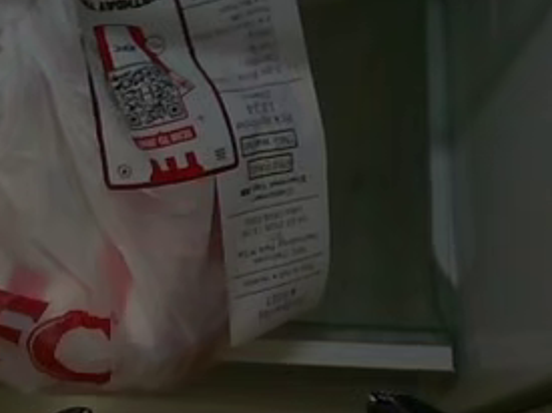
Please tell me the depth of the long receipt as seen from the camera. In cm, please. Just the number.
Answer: 32.5
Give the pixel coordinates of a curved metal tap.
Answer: no curved metal tap in this image
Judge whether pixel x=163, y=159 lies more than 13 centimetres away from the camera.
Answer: yes
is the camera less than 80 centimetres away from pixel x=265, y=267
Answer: yes
